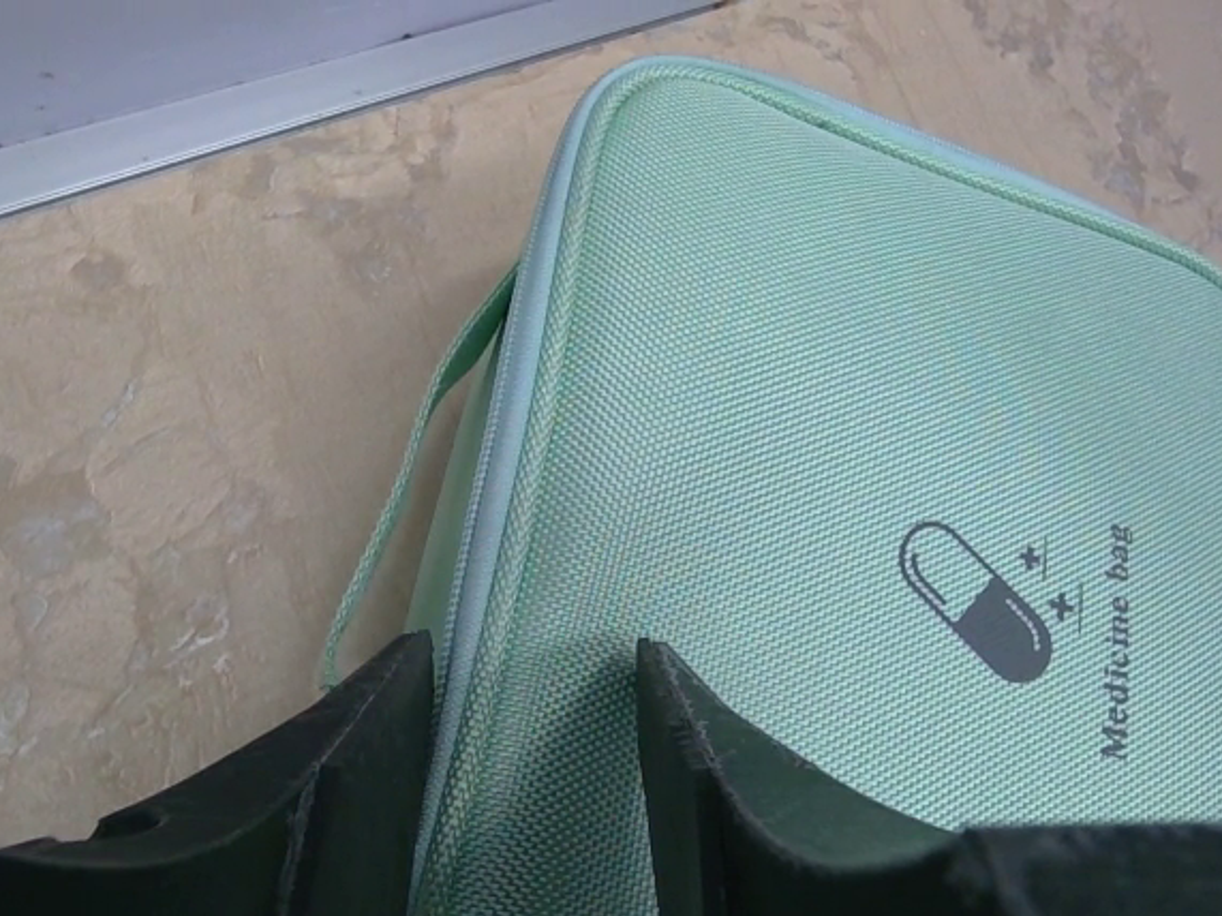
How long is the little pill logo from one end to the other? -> 3.9 cm.
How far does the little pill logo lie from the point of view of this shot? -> 16.8 cm.
